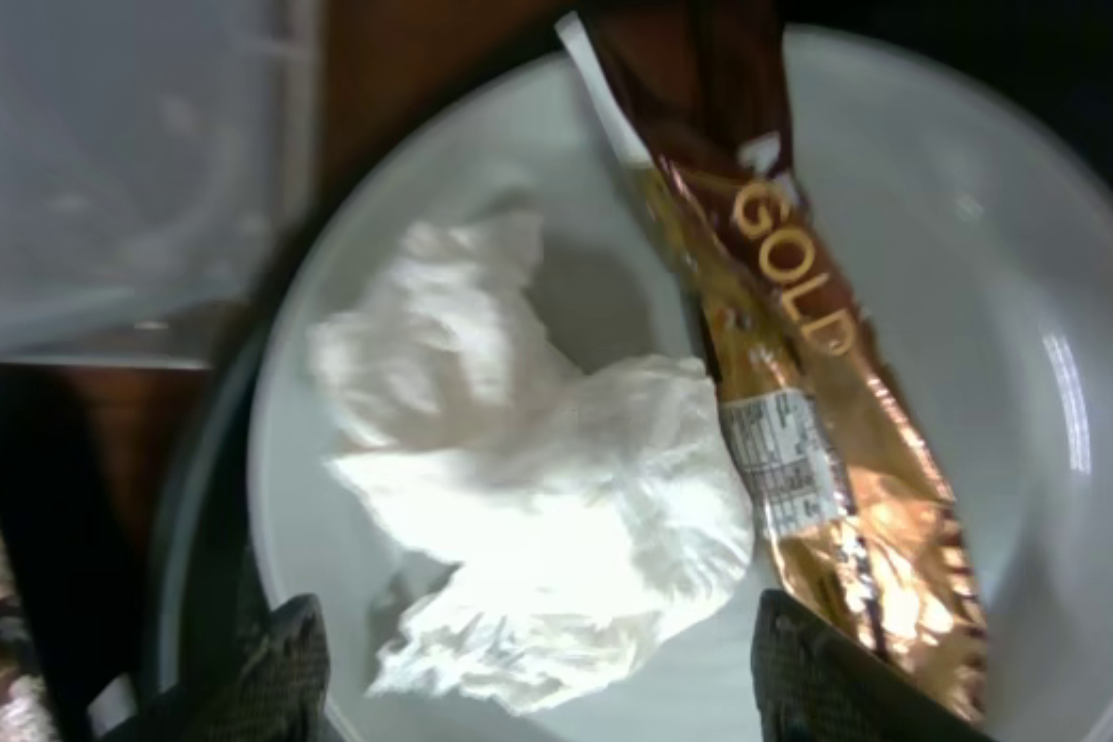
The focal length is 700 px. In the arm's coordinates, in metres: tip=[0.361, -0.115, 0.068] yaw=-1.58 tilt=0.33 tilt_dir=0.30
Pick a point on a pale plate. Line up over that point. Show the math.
Pale plate: at (996, 256)
Going straight down, the gripper lands at: (559, 539)
Gap right in the picture ~ 0.085 m
Gap up in the picture ~ 0.053 m
Picture right, in the arm's axes = (cos(yaw), sin(yaw)) = (cos(-1.58), sin(-1.58)) = (-0.009, -1.000)
Picture up, in the arm's axes = (-sin(yaw), cos(yaw)) = (1.000, -0.009)
Move = gap right * picture right + gap up * picture up = 0.085 * (-0.009, -1.000) + 0.053 * (1.000, -0.009) = (0.052, -0.085) m
Target = tip + move = (0.361, -0.115) + (0.052, -0.085) = (0.413, -0.200) m
Length of the move = sqrt(0.052**2 + (-0.085)**2) = 0.100 m
Lined up before moving (within 0.02 m)? 0.100 >= 0.02, so no
